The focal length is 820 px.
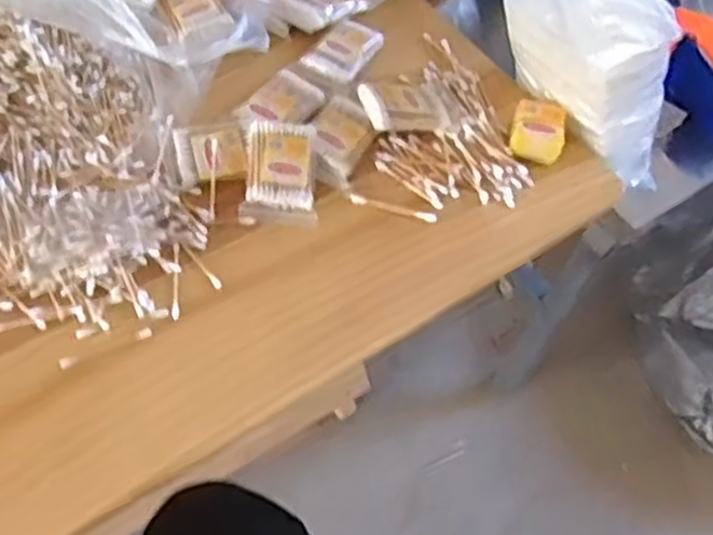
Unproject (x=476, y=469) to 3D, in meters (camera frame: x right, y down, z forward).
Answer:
(0.160, 0.273, 1.141)

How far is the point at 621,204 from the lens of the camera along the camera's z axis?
81.4cm

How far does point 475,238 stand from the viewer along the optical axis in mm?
710

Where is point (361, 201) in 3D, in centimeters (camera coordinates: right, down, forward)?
(0.4, -5.8, 72.1)

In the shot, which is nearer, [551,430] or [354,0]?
[354,0]

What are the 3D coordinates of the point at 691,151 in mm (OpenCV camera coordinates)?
(353, -124, 905)

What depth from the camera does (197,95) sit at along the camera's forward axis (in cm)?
73.0

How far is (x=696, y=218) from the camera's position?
127.9 cm

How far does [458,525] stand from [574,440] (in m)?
0.20

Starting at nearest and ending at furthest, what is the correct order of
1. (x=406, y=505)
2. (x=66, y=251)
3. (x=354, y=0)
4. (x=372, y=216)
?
(x=66, y=251) → (x=372, y=216) → (x=354, y=0) → (x=406, y=505)

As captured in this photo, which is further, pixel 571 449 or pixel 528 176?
pixel 571 449

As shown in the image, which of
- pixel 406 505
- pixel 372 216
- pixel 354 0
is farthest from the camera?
pixel 406 505

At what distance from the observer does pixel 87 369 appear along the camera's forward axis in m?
0.61

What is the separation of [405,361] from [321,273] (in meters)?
0.53

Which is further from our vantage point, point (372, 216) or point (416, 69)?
point (416, 69)

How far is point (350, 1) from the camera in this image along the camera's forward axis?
80.9 cm

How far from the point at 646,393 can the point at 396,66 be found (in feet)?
2.06

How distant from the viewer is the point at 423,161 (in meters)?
0.75

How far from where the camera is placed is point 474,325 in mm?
1199

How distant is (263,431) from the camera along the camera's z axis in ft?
3.58

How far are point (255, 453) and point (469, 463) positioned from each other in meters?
0.29

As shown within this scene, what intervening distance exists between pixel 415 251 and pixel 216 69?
0.26 meters

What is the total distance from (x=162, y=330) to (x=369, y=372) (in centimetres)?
57.3
